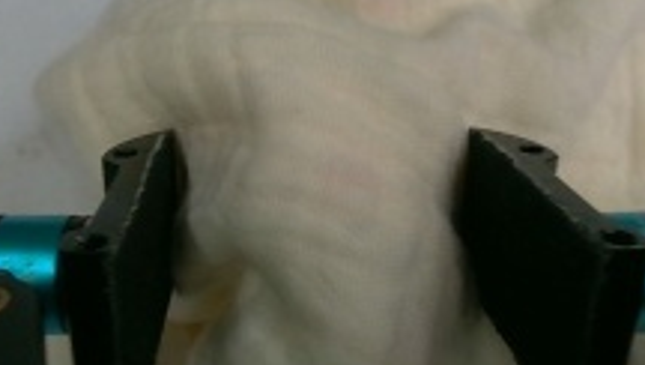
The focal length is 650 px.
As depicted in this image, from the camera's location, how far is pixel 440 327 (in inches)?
3.45

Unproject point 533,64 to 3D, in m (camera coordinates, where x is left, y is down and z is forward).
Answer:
(-0.032, -0.019, 0.105)

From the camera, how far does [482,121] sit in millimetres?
103

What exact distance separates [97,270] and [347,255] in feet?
0.109

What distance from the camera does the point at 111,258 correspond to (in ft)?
0.212

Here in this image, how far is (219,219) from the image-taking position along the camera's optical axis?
89 millimetres

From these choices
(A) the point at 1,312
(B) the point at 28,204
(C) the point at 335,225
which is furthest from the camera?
(B) the point at 28,204

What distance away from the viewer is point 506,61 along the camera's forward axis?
10.4 cm

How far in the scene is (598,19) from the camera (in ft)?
0.361

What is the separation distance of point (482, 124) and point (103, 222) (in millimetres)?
60

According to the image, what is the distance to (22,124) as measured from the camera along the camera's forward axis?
14.1 cm

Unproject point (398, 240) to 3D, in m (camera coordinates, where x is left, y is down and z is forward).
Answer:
(-0.010, 0.008, 0.088)

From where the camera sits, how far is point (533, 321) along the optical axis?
8.1 cm

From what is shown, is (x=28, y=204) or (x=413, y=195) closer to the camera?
(x=413, y=195)

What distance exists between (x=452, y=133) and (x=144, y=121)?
48mm

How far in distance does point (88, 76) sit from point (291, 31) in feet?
0.129

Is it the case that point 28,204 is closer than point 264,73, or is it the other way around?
point 264,73

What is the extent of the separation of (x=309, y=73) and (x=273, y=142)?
0.012 metres

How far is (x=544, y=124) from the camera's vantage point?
0.104 meters

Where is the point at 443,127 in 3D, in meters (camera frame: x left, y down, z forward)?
(-0.017, -0.008, 0.098)

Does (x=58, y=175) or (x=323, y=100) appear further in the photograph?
(x=58, y=175)

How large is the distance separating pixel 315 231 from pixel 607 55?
0.058 m

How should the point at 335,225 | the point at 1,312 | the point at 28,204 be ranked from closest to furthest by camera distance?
the point at 1,312 < the point at 335,225 < the point at 28,204
